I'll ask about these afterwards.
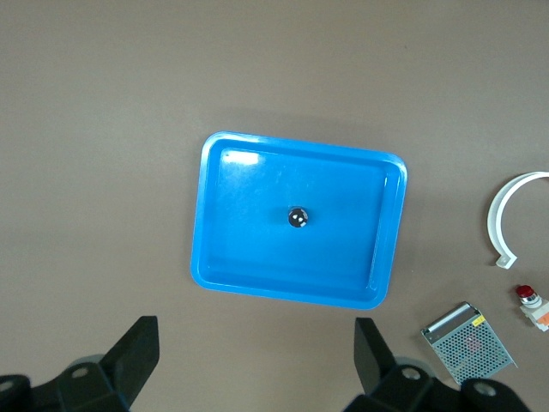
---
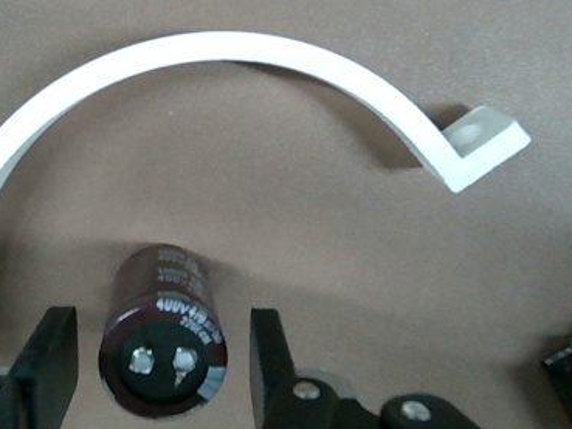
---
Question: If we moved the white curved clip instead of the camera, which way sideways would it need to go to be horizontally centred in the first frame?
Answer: Left.

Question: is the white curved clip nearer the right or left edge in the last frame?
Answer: Left.

